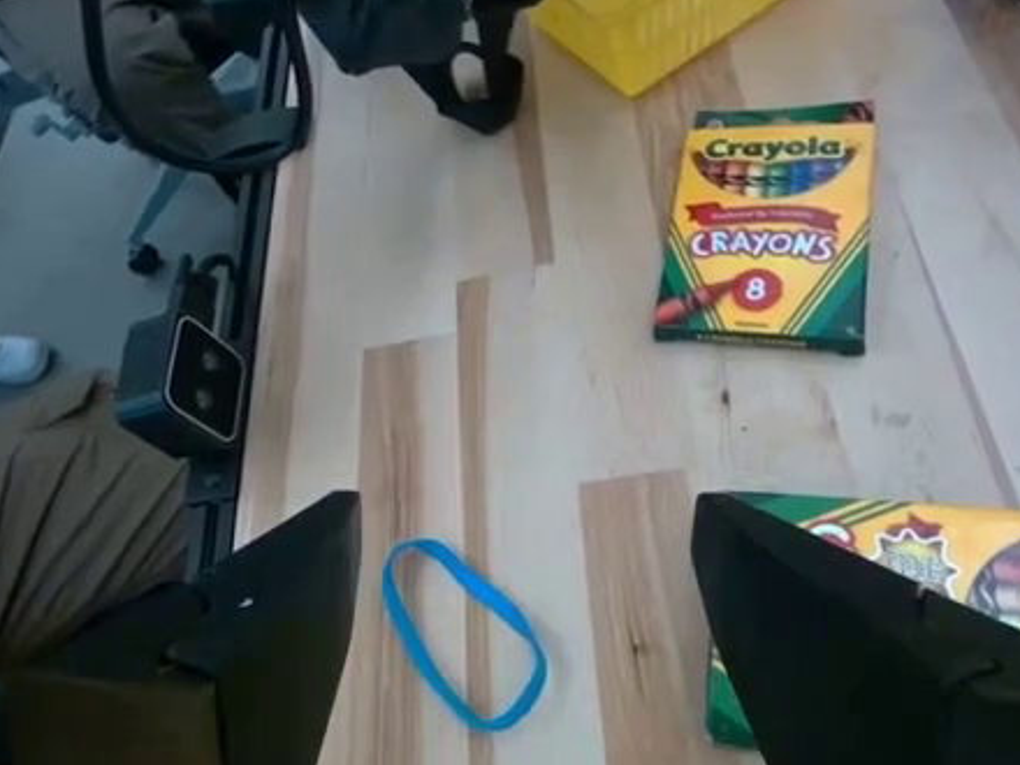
(1) What's the distance to the yellow bin from the camera position in meters? Use a full sentence.
Solution: The yellow bin sits 0.32 m from the camera.
(2) Looking at the crayon box at (768, 219), how wide is it in meters? Use a full sentence.
Solution: To fit around the crayon box at (768, 219), the fingers should spread 0.07 m.
(3) Please report the distance between the lens and the crayon box at (768, 219). (Unit: meters) Use a full sentence.
Solution: Relative to the camera, the crayon box at (768, 219) sits at a depth of 0.29 m.
(4) The crayon box at (768, 219) to the yellow bin at (634, 19), how far in meters? Use a full sentence.
Solution: The crayon box at (768, 219) and the yellow bin at (634, 19) sit about 0.11 m from each other.
